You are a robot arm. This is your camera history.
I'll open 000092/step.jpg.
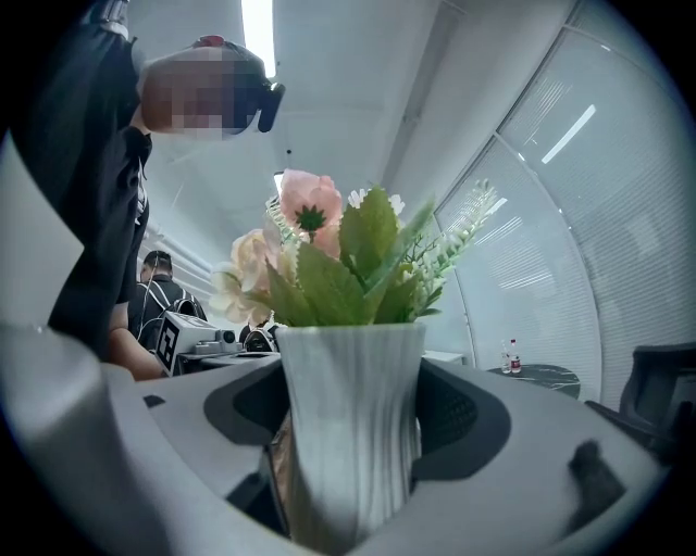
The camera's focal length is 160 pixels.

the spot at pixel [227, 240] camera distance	3.0 metres.
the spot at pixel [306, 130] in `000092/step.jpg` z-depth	1.6 metres.
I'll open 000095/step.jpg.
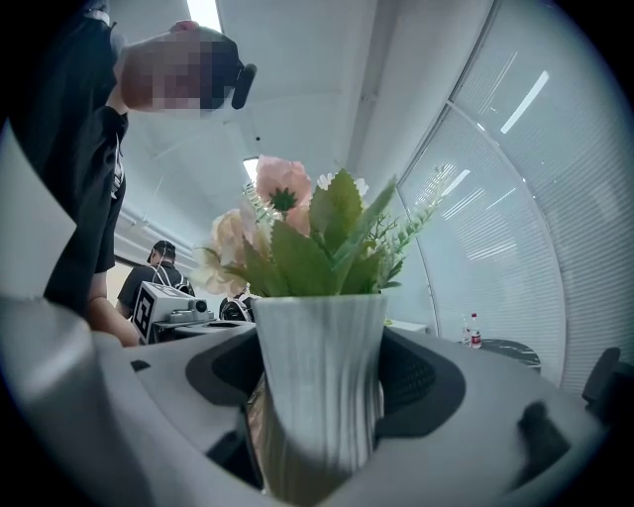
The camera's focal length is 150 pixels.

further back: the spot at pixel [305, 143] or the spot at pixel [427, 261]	The spot at pixel [305, 143].
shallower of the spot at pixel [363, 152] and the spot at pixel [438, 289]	The spot at pixel [438, 289].
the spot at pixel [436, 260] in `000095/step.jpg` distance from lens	1.2 metres.
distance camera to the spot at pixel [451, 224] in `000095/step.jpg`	1.0 metres.
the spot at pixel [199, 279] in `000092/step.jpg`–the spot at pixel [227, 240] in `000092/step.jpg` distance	1.5 metres.
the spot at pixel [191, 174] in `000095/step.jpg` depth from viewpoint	2.0 metres.
